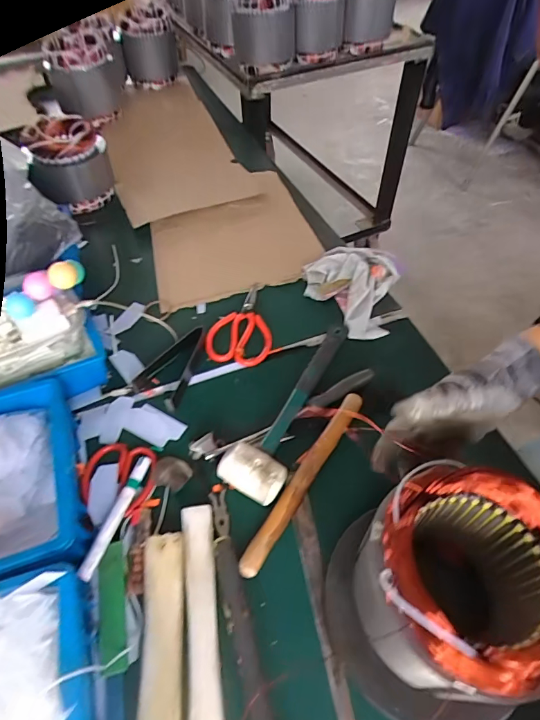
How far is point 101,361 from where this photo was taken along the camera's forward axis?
1.787 feet

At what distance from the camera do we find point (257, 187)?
92.5 centimetres

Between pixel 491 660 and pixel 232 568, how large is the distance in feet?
0.817

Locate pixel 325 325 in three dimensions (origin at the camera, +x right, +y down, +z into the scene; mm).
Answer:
(85, -53, 642)

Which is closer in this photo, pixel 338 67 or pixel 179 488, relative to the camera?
pixel 179 488

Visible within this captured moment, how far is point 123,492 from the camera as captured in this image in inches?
19.01

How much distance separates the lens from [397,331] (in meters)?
0.643

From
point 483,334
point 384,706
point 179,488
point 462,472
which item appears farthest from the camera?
point 483,334

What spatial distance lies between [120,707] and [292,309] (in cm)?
51.5

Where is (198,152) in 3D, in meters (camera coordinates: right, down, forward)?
(-0.164, -0.475, 0.960)

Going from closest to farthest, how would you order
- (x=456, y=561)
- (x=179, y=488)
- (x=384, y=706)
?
1. (x=384, y=706)
2. (x=456, y=561)
3. (x=179, y=488)

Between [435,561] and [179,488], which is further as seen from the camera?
[179,488]

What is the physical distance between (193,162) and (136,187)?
0.523ft

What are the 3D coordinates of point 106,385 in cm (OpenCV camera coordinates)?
(-22.7, 3.5, 58.1)

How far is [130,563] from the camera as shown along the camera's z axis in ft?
1.498

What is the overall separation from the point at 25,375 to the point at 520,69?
2.379 meters

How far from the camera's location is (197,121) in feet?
3.173

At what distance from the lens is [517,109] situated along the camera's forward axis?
2196mm

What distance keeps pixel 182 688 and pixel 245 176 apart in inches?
34.78

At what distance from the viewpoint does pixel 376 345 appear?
0.621m

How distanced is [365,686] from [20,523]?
0.373m

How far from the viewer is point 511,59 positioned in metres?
1.772

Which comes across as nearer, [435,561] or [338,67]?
[435,561]
